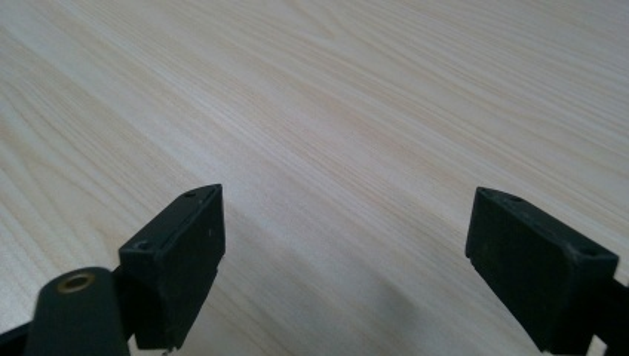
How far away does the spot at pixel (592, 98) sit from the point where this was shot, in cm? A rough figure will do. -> 21
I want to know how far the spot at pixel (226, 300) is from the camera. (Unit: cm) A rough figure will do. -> 11
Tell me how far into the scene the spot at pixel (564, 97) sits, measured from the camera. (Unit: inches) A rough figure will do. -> 8
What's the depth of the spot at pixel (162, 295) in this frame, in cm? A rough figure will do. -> 6
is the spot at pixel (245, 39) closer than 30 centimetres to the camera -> yes
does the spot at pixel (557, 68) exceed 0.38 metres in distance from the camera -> no
